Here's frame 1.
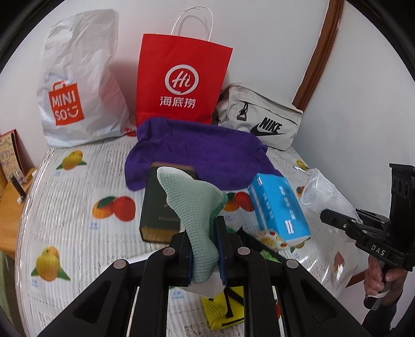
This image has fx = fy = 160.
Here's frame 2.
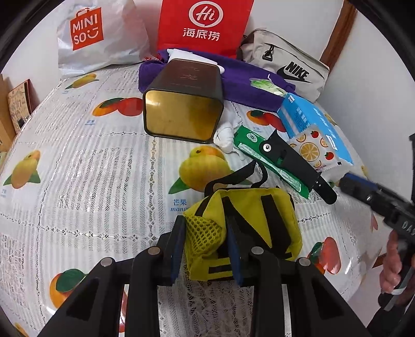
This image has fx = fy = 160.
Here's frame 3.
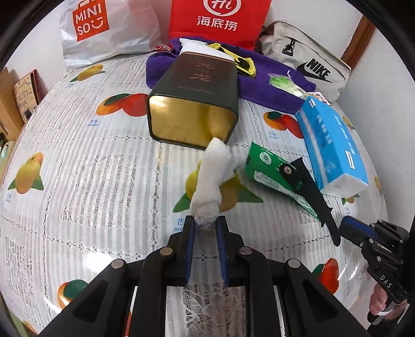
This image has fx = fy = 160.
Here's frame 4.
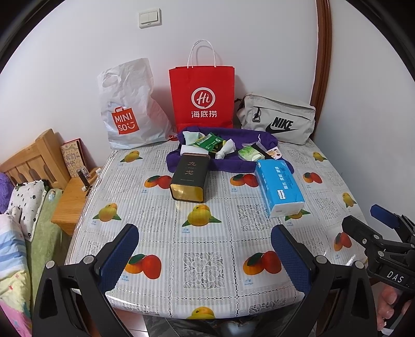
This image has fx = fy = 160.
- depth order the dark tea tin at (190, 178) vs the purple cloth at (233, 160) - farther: The purple cloth.
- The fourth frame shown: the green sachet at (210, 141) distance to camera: 500 mm.
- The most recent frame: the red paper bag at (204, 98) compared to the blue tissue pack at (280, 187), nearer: The blue tissue pack.
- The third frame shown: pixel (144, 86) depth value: 205 mm.
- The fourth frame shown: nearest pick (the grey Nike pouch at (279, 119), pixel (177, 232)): Pixel (177, 232).
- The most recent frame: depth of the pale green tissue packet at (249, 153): 481 mm.
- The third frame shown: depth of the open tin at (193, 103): 117 mm.
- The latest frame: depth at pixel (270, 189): 352 mm.
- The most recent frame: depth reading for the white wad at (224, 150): 482 mm.
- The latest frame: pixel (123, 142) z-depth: 539 mm.
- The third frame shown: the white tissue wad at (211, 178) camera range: 123 mm.
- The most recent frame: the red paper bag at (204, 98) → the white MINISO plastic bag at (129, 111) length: 262 mm.
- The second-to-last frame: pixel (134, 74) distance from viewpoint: 219 mm.
